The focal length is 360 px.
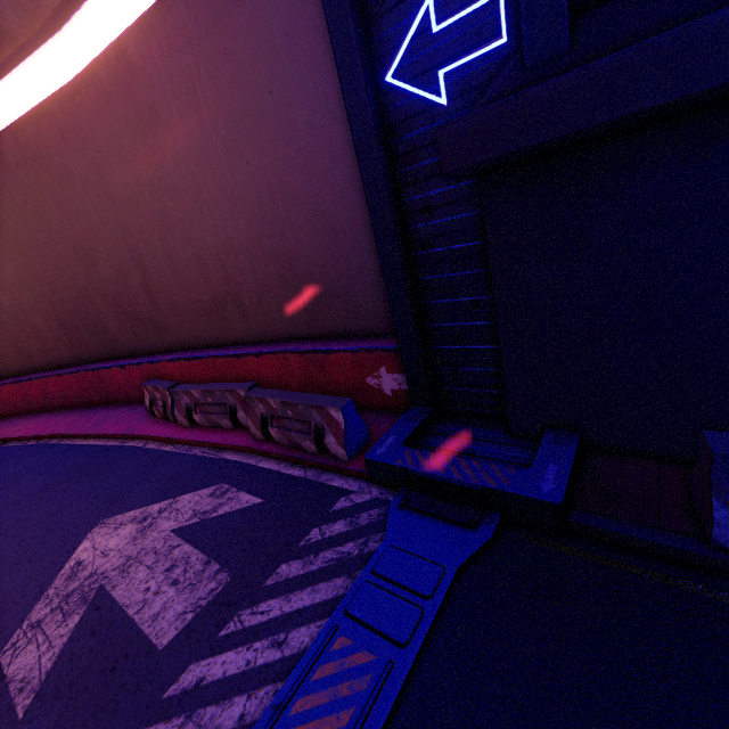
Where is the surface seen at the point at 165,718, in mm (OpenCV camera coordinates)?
(-1692, 3011, 3104)

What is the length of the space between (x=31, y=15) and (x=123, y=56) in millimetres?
2122

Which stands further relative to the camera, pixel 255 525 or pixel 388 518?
pixel 255 525

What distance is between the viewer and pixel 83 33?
24.8 feet

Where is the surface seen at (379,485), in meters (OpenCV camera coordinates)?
(0.22, 1.72, 5.16)

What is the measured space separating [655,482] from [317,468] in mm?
4377

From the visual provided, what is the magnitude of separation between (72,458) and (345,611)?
28.1 feet

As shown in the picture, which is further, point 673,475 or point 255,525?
point 255,525

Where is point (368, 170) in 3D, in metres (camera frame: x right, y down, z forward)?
(0.05, -2.57, 4.82)

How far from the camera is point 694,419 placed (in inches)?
149

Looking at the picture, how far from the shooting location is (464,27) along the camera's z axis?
149 inches

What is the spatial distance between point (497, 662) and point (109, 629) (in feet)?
13.4

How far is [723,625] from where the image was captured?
276cm

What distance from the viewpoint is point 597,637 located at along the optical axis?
9.46 ft

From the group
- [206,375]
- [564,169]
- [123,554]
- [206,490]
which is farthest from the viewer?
[206,375]

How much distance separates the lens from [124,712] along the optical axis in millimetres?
3223

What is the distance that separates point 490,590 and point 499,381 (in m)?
2.74

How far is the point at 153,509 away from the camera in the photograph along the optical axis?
5.96 metres

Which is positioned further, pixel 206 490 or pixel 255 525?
pixel 206 490

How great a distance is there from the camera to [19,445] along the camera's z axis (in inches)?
412

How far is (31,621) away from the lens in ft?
14.5

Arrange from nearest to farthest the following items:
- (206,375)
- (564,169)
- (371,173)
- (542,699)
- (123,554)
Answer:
(542,699), (564,169), (371,173), (123,554), (206,375)

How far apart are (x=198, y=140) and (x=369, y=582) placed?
8.10m
